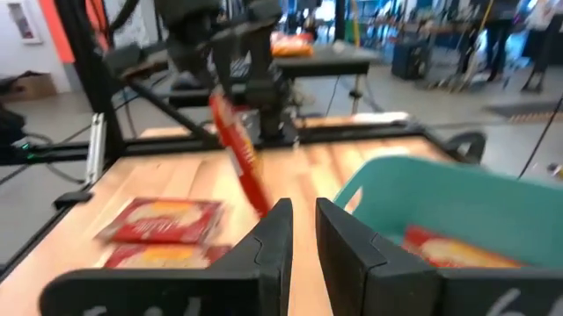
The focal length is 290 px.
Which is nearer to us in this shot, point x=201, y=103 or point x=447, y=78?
The closer one is point x=201, y=103.

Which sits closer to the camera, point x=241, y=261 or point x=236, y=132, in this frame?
I'd say point x=241, y=261.

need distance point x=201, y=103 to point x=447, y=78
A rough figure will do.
roughly 431 cm

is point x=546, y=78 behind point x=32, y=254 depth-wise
yep

